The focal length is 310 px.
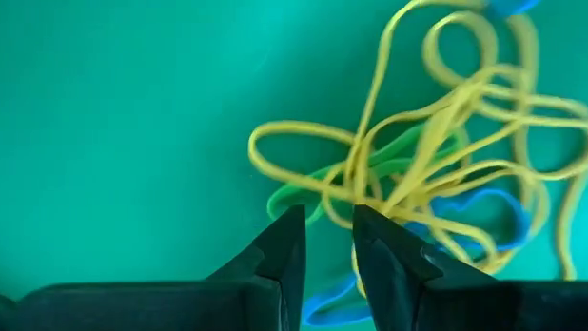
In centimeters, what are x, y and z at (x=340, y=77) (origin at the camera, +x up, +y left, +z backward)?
(3.2, -1.7, -11.1)

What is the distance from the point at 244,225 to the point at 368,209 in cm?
5.6

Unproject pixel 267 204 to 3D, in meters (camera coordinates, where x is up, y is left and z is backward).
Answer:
(-0.016, 0.011, -0.126)

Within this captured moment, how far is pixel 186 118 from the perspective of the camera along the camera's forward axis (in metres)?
0.119

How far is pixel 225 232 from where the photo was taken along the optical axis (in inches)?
5.21

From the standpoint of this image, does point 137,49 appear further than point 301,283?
Yes

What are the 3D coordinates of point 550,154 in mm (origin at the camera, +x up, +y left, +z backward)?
(4, -98, -114)

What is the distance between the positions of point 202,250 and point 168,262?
17mm

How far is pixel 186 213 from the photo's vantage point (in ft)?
0.430

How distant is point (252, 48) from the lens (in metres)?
0.110

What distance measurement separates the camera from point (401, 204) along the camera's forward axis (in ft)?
0.378

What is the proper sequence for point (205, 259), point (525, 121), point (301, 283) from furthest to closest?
point (205, 259)
point (525, 121)
point (301, 283)

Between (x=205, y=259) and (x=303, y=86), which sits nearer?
(x=303, y=86)

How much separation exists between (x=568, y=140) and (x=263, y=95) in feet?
0.380

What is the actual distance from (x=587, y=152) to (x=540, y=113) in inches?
0.98

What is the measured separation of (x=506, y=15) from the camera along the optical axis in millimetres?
101

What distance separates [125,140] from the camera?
0.403ft

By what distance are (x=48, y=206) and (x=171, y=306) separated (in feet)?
0.442

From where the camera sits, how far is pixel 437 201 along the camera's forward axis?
117mm

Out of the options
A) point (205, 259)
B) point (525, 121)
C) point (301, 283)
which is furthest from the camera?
point (205, 259)

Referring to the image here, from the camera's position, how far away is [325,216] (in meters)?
0.125
